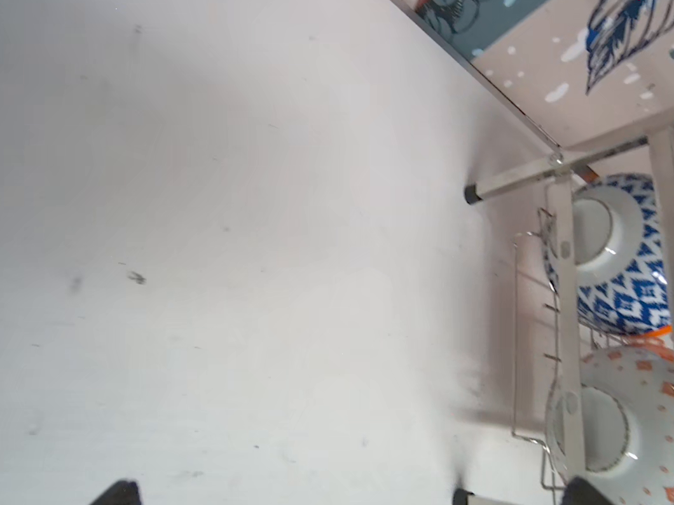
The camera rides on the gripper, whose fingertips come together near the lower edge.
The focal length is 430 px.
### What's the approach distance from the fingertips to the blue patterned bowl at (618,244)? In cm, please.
18.9 cm

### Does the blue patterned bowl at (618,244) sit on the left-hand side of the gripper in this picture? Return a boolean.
False

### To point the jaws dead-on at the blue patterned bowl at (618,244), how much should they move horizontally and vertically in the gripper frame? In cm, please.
Right 18.1 cm and down 3.3 cm

